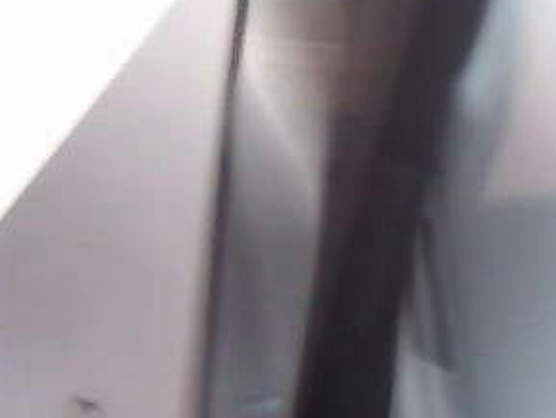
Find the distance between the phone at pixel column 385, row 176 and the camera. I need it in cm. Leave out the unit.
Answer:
12
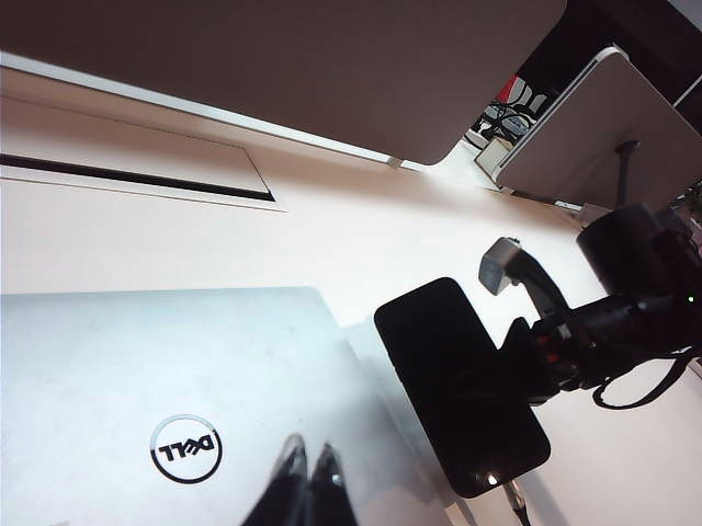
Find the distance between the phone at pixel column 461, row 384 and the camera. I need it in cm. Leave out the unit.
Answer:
38
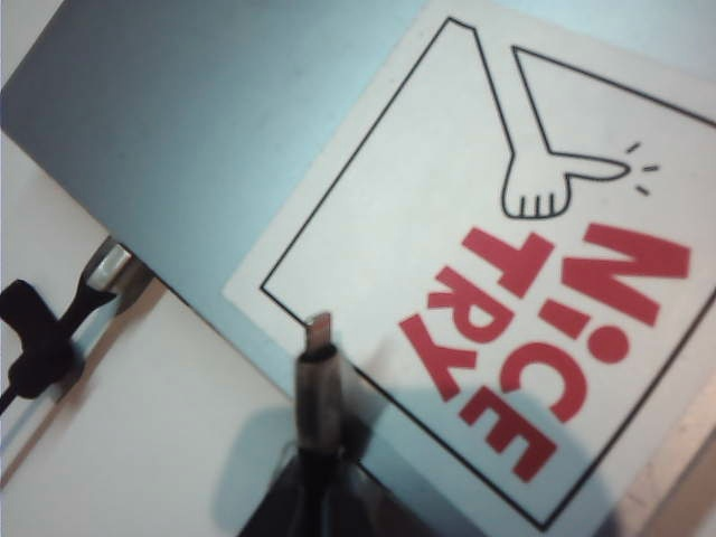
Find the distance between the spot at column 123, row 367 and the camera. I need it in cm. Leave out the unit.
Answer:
15
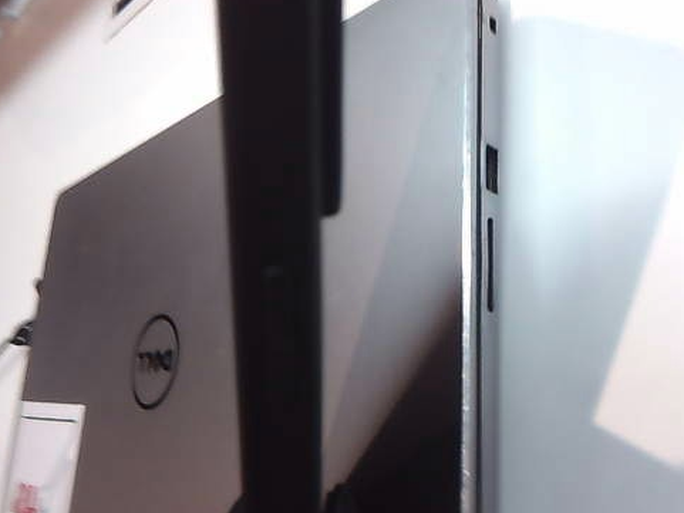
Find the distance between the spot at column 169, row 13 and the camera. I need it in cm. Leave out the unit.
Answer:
40
